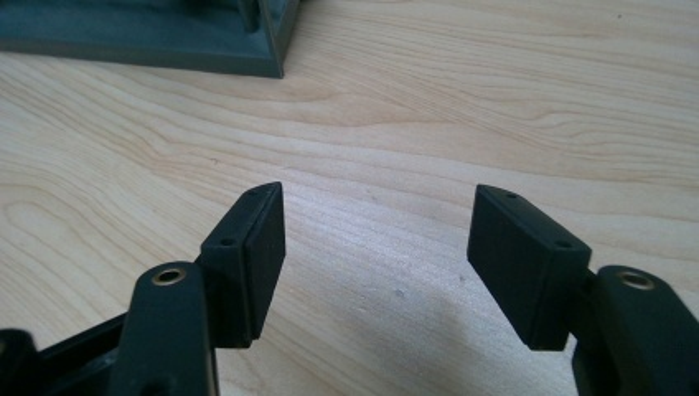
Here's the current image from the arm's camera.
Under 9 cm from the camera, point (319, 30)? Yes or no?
No.

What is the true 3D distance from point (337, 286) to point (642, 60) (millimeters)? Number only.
194

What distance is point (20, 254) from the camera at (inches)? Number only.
5.9

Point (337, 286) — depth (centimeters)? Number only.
13.1

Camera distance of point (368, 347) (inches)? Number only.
4.7

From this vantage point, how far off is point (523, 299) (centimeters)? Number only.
7.9

